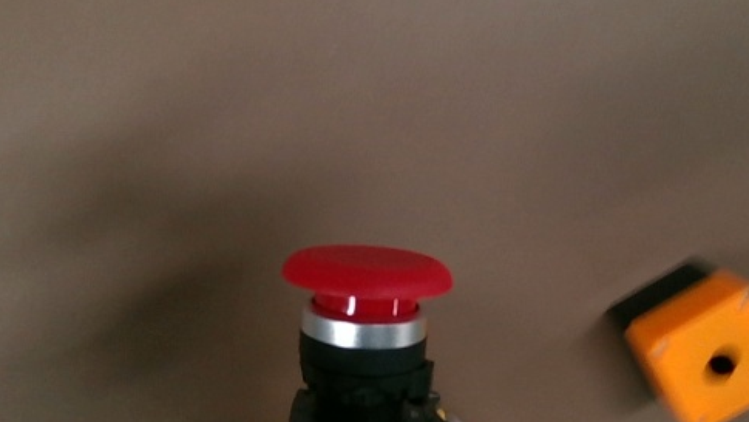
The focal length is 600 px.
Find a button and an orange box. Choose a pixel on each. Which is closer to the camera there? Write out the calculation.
Button: at (365, 271), depth ≈ 12.8 cm
Orange box: at (703, 351), depth ≈ 36.8 cm
Comparison: 12.8 < 36.8
Answer: button
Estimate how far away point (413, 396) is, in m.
0.133
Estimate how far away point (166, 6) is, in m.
0.343
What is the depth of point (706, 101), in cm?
38.8
